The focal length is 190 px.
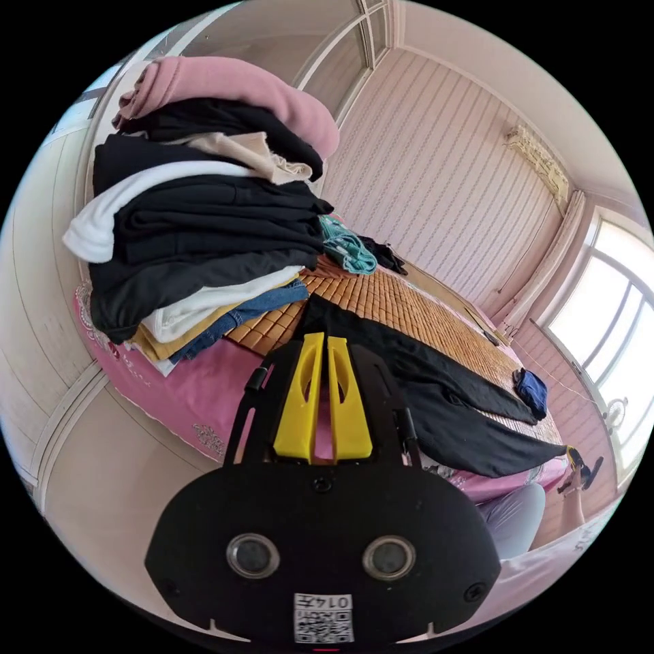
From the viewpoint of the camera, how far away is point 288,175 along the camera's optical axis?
0.794 ft

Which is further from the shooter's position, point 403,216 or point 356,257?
point 403,216

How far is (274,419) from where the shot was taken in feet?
0.227

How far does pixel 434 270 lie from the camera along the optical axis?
2206mm

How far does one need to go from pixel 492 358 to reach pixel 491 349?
0.174 metres

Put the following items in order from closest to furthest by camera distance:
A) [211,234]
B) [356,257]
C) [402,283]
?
[211,234]
[356,257]
[402,283]

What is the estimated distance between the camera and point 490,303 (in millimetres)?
2198

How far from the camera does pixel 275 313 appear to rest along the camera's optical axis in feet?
1.414

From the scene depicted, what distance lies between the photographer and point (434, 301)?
1204 millimetres

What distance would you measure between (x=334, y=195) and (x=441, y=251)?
4.848 feet

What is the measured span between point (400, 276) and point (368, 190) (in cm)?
134.7

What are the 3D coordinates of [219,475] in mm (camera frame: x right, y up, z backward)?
(-35, -45, -45)

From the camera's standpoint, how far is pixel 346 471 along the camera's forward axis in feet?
0.162

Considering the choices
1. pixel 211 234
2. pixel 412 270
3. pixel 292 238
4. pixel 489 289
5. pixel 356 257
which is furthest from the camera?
pixel 489 289

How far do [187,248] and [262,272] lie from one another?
11.5 centimetres

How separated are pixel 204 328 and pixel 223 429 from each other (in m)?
0.160

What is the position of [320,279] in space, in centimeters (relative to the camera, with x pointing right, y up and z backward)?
(-3.0, 19.3, -66.9)

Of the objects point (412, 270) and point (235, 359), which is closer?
point (235, 359)

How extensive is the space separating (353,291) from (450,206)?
213.8cm

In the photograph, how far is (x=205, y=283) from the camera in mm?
185

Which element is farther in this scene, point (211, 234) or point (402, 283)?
point (402, 283)

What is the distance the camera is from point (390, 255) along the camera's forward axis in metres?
1.294

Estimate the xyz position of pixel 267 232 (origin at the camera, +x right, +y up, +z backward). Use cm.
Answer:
(-8.2, 13.5, -22.9)
